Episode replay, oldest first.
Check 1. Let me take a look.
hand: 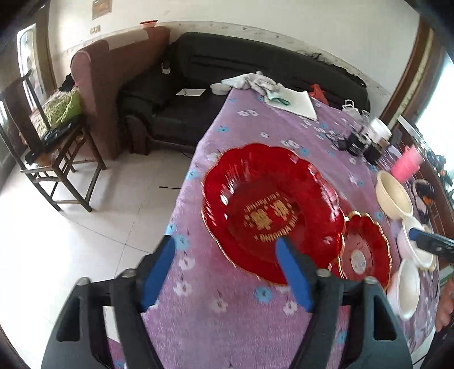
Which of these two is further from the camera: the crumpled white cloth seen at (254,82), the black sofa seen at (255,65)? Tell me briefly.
the black sofa

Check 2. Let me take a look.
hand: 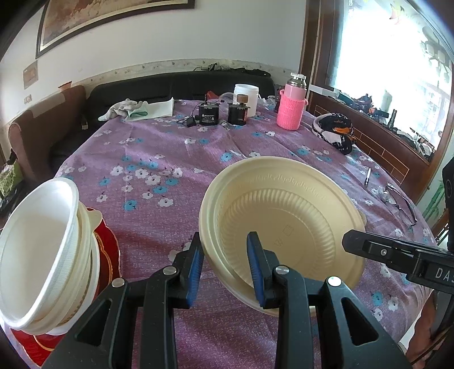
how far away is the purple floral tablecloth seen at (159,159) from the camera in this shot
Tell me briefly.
Depth: 31.2 centimetres.

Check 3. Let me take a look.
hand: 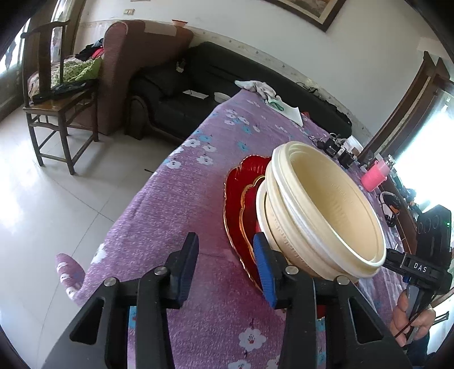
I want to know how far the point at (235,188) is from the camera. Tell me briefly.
16.4 centimetres from the camera.

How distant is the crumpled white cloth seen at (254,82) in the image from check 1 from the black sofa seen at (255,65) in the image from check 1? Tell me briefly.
About 94.6 centimetres apart.

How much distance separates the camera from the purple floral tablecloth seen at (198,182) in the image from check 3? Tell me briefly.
That's 19.6 centimetres.

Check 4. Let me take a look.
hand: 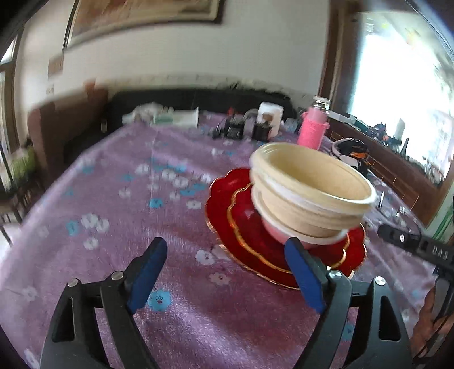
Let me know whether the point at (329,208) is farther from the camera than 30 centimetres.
no

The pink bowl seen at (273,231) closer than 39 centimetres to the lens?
yes

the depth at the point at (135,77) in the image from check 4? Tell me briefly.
Approximately 133.3 centimetres.

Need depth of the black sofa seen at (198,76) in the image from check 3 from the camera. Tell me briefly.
It's 129.7 centimetres away.

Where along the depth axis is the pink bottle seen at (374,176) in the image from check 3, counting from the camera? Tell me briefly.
Roughly 52.4 centimetres from the viewpoint.

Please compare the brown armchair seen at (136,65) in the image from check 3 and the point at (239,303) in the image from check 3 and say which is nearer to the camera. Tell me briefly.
It looks like the point at (239,303) in the image from check 3 is nearer.

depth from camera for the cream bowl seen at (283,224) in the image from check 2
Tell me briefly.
Depth: 17.3 centimetres.

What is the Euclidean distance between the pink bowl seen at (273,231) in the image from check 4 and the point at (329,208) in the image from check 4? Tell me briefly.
About 6.8 centimetres.

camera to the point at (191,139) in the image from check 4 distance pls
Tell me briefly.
Depth: 45.8 centimetres.

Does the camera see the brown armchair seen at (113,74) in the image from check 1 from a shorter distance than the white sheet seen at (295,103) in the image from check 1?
no

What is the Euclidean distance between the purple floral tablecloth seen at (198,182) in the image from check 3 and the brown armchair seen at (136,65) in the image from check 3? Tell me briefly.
Roughly 126.8 centimetres.

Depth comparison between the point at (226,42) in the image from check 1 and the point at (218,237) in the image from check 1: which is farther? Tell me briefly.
the point at (226,42) in the image from check 1

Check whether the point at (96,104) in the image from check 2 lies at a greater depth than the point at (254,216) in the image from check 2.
yes

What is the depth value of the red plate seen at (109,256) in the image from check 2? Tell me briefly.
13.3 centimetres or so.

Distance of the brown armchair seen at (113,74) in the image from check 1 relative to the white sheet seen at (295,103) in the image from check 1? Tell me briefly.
I get 106.2 centimetres.

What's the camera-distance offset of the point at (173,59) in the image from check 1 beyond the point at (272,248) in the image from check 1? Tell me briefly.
Roughly 86.8 centimetres farther from the camera.

